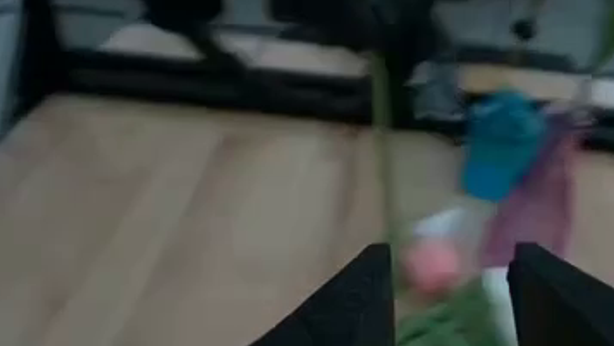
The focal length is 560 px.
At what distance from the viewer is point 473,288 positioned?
1.343ft

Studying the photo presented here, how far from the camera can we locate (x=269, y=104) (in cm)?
61.4

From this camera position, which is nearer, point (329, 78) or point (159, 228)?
point (159, 228)

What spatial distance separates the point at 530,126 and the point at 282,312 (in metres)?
0.26

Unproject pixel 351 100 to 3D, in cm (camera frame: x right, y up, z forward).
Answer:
(5.1, 7.9, 61.5)

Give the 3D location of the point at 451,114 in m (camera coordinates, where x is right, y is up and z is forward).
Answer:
(0.158, 0.064, 0.593)

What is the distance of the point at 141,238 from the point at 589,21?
3284mm

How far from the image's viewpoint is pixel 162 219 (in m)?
0.49

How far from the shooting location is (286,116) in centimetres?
61.8

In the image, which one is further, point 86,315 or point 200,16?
point 86,315

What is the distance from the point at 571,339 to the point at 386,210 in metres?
0.43

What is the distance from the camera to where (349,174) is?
1.772 ft

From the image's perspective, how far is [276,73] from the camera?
2.147 feet

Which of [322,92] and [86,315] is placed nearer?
[86,315]

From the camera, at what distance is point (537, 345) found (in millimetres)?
86

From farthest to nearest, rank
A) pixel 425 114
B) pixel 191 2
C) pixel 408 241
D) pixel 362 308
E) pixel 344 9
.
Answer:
1. pixel 425 114
2. pixel 408 241
3. pixel 191 2
4. pixel 344 9
5. pixel 362 308

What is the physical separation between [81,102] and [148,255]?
249 millimetres

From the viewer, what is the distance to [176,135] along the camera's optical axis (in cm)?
58.9

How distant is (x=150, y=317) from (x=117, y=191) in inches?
5.73

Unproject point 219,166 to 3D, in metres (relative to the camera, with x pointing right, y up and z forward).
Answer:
(-0.079, 0.007, 0.549)

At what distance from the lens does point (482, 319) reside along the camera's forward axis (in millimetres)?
383

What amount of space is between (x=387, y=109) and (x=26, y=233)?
0.35 m

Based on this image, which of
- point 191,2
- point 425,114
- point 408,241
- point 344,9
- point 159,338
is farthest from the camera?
point 425,114
